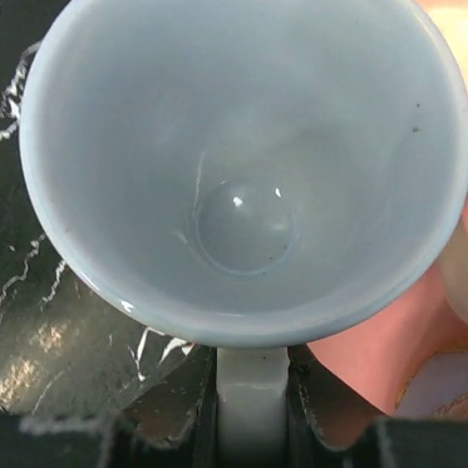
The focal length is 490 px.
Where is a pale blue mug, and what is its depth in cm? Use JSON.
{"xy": [246, 152], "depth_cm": 14.0}
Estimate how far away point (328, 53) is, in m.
0.112
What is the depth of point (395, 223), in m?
0.103
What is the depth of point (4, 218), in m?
0.201
